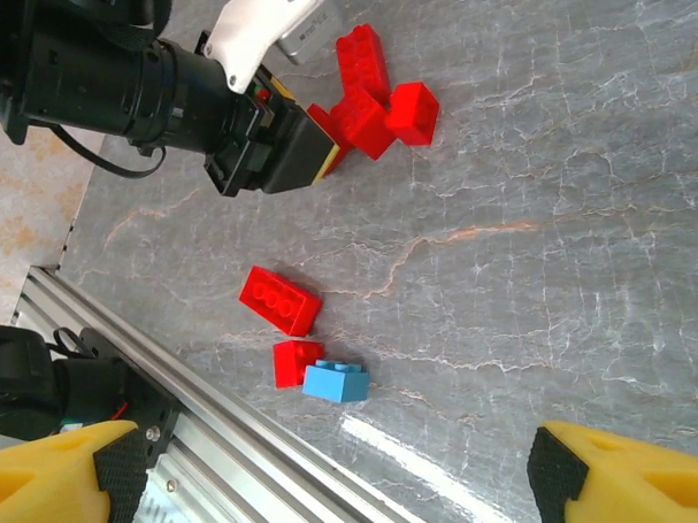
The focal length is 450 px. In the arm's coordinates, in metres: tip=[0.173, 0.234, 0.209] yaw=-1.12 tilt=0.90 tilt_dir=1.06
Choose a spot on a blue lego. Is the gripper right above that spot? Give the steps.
Blue lego: pixel (331, 379)
Going straight down, the gripper lands at: (542, 404)
Error right in the picture ≈ -0.119 m
Error up in the picture ≈ 0.014 m
Picture right, in the arm's axes = (cos(yaw), sin(yaw)) = (cos(-1.12), sin(-1.12)) = (0.436, -0.900)
Picture up, in the arm's axes = (-sin(yaw), cos(yaw)) = (0.900, 0.436)
Move = error right * picture right + error up * picture up = -0.119 * (0.436, -0.900) + 0.014 * (0.900, 0.436) = (-0.039, 0.113) m
Target = tip + move = (0.173, 0.234) + (-0.039, 0.113) = (0.134, 0.347) m
Distance to move = sqrt((-0.039)^2 + 0.113^2) = 0.120 m
Lined up (within 0.02 m)? 0.120 >= 0.02, so no
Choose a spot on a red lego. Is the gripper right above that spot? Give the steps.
Red lego: pixel (277, 299)
Going straight down, the gripper lands at: (542, 404)
Error right in the picture ≈ -0.176 m
Error up in the picture ≈ 0.075 m
Picture right, in the arm's axes = (cos(yaw), sin(yaw)) = (cos(-1.12), sin(-1.12)) = (0.436, -0.900)
Picture up, in the arm's axes = (-sin(yaw), cos(yaw)) = (0.900, 0.436)
Move = error right * picture right + error up * picture up = -0.176 * (0.436, -0.900) + 0.075 * (0.900, 0.436) = (-0.009, 0.191) m
Target = tip + move = (0.173, 0.234) + (-0.009, 0.191) = (0.164, 0.425) m
Distance to move = sqrt((-0.009)^2 + 0.191^2) = 0.191 m
Lined up (within 0.02 m)? 0.191 >= 0.02, so no
